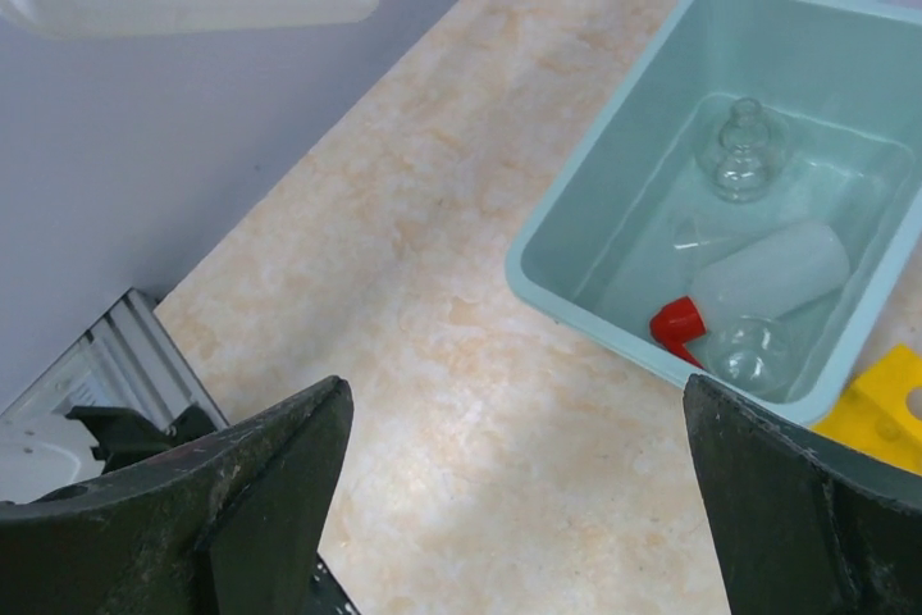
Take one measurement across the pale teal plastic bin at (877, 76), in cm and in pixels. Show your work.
True span ~ 21.3 cm
Edges: (616, 93), (912, 248)
Apparent span = sqrt((912 - 616)**2 + (248 - 93)**2) = 334 px
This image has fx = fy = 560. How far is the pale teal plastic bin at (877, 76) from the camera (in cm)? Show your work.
Depth = focal length * true span / apparent span = 560 * 21.3 / 334 = 35.7 cm
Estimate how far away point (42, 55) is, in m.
0.499
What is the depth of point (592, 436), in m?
0.455
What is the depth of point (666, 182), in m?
0.504
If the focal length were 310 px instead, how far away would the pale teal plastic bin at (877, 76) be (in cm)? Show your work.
Depth = focal length * true span / apparent span = 310 * 21.3 / 334 = 19.8 cm
